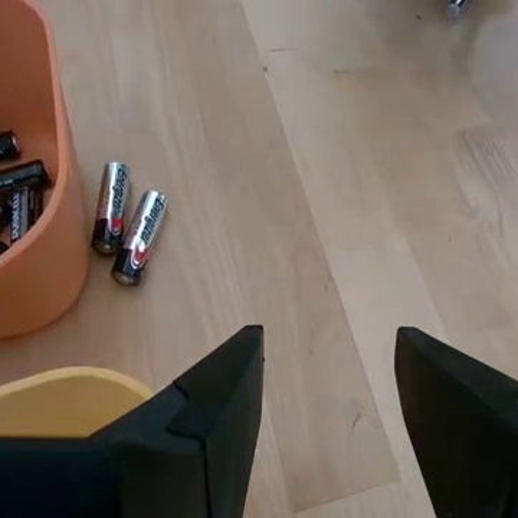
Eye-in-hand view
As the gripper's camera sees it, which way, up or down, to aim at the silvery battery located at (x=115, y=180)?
up
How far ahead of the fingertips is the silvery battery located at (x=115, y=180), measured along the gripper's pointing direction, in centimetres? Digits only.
14.3
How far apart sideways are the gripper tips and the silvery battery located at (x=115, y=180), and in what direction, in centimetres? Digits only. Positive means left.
10.1
